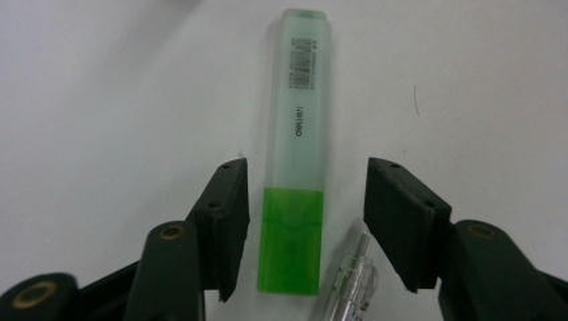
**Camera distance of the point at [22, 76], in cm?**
Roughly 14 centimetres.

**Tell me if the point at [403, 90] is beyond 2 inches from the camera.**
yep

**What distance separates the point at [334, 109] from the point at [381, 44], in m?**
Looks like 0.04 metres.

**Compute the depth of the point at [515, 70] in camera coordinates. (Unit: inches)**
Around 6 inches.

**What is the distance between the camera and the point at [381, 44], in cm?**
It's 14 centimetres away.

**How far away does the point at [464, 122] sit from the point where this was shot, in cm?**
It's about 14 centimetres away.

